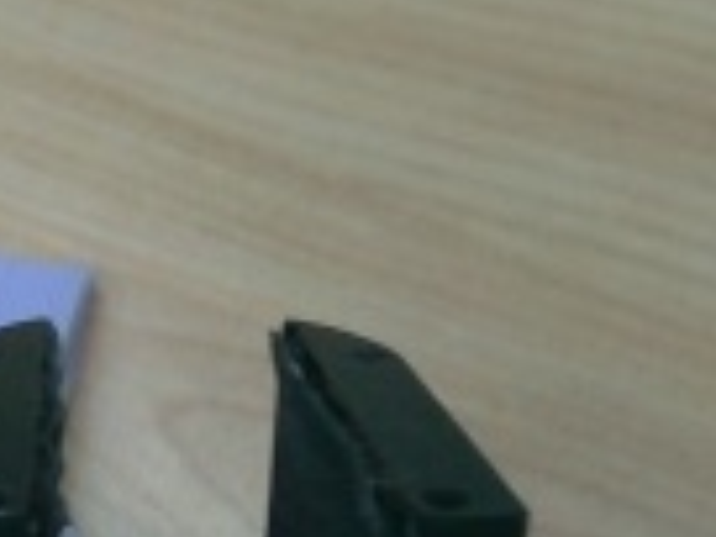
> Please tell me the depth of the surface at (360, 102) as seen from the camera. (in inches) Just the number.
7.0
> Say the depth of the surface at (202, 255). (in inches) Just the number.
6.4
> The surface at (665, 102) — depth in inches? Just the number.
7.1
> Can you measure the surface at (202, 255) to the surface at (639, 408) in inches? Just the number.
2.4
